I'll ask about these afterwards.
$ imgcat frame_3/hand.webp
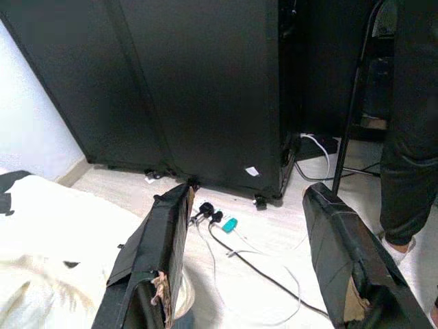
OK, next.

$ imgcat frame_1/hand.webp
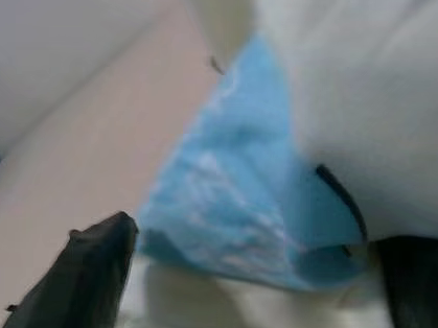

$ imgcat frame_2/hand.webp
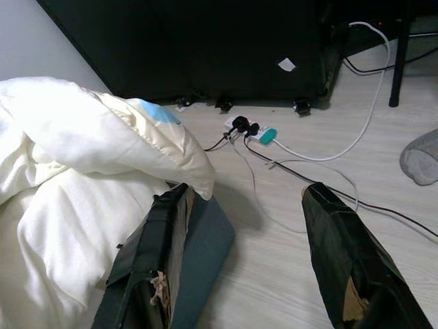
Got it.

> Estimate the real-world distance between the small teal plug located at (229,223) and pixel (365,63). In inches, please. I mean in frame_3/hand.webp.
About 24.4 in
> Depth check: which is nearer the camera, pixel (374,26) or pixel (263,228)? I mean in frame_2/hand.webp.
Pixel (263,228)
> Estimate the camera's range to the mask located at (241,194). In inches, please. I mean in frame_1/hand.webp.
About 3.5 in
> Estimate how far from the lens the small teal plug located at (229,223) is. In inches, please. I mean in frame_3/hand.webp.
About 36.9 in
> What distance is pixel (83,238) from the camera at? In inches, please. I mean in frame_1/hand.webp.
About 3.7 in
